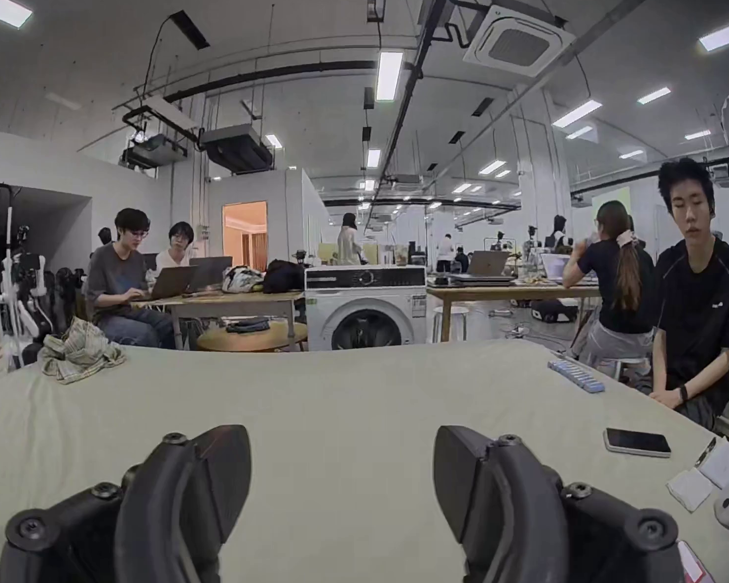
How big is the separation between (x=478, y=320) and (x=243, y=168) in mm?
5482

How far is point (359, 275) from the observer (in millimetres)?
1306

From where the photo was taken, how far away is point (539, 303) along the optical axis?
365.2 cm

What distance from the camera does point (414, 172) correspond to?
8.113 meters

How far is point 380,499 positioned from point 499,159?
807.7cm

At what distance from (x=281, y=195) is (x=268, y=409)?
19.846 ft

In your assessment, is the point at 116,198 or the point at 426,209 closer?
the point at 116,198

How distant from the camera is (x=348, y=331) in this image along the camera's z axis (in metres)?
1.366

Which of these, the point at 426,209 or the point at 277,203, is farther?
the point at 426,209

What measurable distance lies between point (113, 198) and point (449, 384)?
579.6 centimetres

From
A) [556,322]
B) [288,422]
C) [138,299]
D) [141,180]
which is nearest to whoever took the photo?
[288,422]

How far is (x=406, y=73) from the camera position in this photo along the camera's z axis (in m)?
3.656

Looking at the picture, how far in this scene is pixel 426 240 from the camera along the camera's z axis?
25.579 ft

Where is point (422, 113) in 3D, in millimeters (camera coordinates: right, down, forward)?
(1647, -4832, 6575)

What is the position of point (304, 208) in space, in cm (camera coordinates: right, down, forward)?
(-134.8, -191.1, 615.7)

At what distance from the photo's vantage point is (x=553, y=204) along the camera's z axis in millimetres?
5243

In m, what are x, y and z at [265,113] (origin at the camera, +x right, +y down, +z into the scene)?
(-2.352, -4.465, 5.766)

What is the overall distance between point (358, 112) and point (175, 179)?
479.4cm

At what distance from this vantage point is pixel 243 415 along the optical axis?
499 mm

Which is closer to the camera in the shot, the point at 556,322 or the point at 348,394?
the point at 348,394

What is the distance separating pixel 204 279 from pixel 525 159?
690.9 cm

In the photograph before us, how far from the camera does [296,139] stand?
276.74 inches

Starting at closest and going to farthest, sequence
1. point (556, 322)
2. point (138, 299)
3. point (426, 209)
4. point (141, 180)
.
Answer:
point (138, 299)
point (556, 322)
point (141, 180)
point (426, 209)
